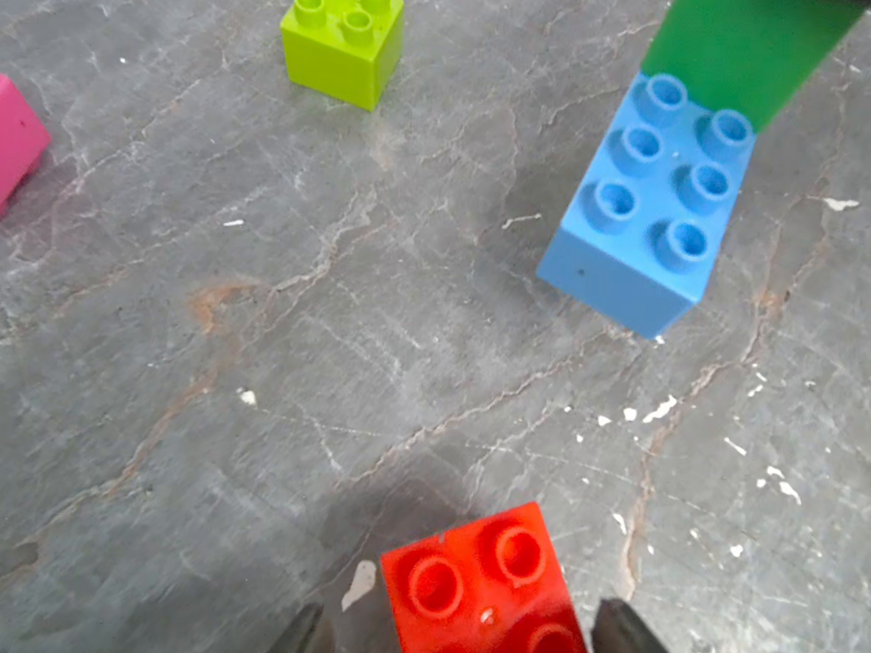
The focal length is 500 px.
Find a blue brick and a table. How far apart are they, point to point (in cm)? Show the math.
Blue brick: pixel (639, 224), depth ≈ 10.3 cm
Table: pixel (141, 377), depth ≈ 13.0 cm
Offset across the image ≈ 12.5 cm
Depth offset = 13.0 - 10.3 = 2.7 cm
Straight-line distance = √(offset across the image² + depth offset²) = √(12.5² + 2.7²) = 12.8 cm
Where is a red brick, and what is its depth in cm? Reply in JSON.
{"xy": [485, 628], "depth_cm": 8.5}
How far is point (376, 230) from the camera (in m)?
0.158
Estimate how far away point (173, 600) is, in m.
0.114
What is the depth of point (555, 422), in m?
0.145
